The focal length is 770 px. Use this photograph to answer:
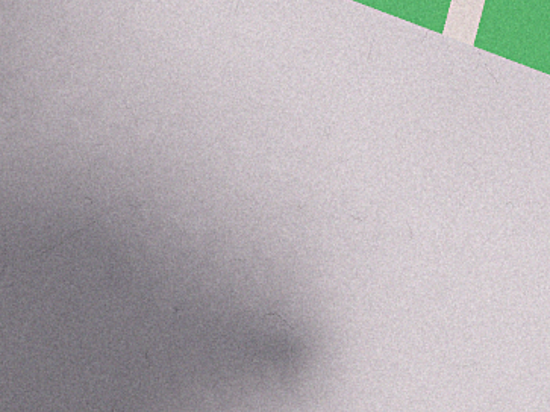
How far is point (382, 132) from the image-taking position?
0.17 meters

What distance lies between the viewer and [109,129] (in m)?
0.16

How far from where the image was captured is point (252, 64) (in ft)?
0.54

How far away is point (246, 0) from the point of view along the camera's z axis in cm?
16.5

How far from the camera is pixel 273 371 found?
160 millimetres
